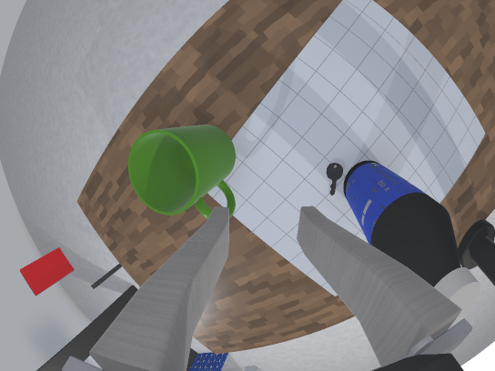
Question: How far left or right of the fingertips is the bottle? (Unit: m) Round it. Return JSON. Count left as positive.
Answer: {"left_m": -0.09}

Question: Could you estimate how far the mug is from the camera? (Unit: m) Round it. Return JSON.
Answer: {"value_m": 0.27}

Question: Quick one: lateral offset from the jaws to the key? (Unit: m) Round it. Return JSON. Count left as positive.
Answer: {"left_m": -0.10}

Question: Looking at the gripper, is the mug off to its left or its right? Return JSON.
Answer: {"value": "left"}

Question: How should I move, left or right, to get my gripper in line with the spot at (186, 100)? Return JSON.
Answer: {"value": "left"}

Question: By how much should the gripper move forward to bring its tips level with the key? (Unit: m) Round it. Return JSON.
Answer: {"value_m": 0.13}

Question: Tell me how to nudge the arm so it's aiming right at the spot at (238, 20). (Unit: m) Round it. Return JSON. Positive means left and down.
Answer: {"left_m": 0.01, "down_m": -0.19}

